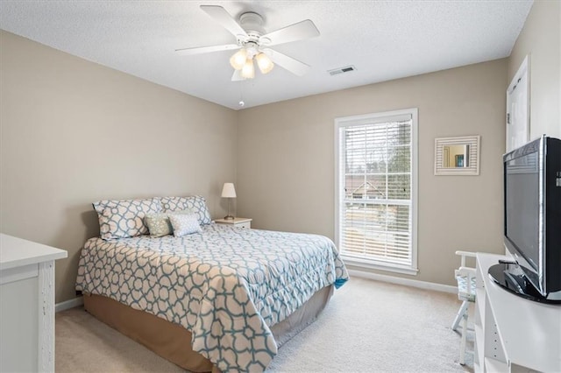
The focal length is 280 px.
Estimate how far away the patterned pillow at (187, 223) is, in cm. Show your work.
Edges: (171, 227), (198, 221)
Actual size: about 30.6 cm
Size in the image = sqrt((198 - 171)^2 + (227 - 221)^2) = 28 px
Depth = focal length * actual size / size in the image = 280 * 30.6 / 28 = 306.0 cm
